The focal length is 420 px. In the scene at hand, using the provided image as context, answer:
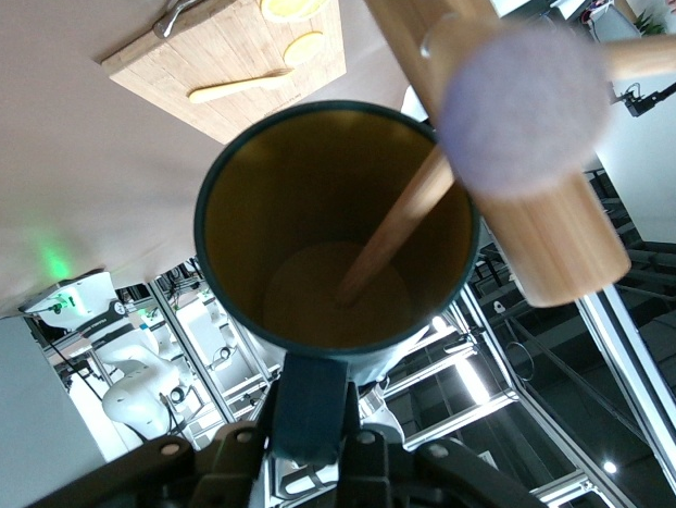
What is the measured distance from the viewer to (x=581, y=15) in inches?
51.85

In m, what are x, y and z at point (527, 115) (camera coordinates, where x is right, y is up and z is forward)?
(0.038, 0.028, 0.084)

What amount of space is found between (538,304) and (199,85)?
0.485 m

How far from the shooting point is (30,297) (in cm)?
103.5

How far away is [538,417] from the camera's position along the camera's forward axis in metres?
1.506

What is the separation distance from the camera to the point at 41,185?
54.6 cm

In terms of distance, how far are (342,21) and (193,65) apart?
0.214 metres

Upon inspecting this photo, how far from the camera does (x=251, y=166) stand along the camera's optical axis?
0.143m

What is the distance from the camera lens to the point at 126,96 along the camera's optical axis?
461 millimetres

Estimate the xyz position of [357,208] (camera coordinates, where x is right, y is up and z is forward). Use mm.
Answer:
(8, 19, 181)

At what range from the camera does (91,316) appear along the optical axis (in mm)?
1094

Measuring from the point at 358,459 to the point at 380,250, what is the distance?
63 mm

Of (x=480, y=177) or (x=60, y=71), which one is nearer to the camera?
(x=480, y=177)

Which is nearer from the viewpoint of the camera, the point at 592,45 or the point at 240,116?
the point at 592,45

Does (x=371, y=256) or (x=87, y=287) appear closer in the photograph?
(x=371, y=256)

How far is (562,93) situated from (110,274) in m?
1.393

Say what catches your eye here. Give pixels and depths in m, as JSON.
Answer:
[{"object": "thin dowel peg", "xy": [398, 224], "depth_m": 0.128}]

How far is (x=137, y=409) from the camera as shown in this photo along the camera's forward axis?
1053 millimetres
